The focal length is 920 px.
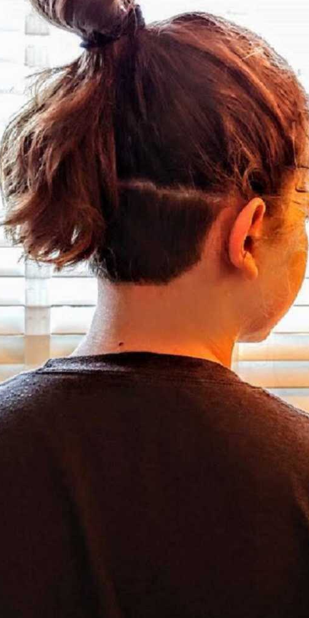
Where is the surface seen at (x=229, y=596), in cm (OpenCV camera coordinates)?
(5, 19, 62)

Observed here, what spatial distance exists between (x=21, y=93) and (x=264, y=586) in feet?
2.13

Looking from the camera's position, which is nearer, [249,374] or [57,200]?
[57,200]

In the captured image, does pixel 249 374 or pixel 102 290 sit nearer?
pixel 102 290

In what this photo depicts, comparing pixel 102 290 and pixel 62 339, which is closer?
pixel 102 290

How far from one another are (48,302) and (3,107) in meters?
0.23

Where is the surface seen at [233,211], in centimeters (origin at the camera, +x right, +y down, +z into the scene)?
(6, -7, 66)

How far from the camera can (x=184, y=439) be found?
62 centimetres

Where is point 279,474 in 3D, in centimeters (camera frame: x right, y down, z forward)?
(8, 11, 62)

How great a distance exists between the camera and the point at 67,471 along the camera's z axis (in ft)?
2.02

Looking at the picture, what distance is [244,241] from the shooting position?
664mm

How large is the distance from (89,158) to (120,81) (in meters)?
0.06

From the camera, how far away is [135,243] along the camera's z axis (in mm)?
667

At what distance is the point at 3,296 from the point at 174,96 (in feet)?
1.73

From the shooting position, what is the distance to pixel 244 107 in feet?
2.10

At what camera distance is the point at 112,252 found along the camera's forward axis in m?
0.68

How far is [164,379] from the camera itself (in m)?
0.64

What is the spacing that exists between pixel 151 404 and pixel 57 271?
199mm

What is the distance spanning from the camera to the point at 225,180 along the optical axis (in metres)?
0.64

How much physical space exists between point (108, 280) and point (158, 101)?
5.5 inches

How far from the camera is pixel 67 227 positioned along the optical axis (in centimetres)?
69
